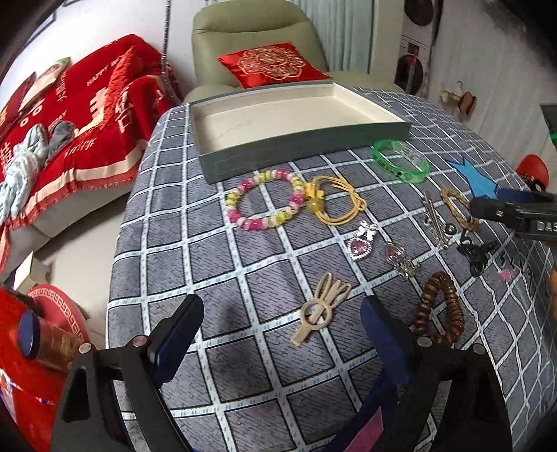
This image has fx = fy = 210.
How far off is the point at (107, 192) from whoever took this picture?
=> about 76.1 cm
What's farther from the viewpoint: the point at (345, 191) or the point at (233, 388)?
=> the point at (345, 191)
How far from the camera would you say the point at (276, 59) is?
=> about 74.1 cm
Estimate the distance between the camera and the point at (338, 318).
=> about 12.7 cm
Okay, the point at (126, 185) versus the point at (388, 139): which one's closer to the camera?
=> the point at (388, 139)
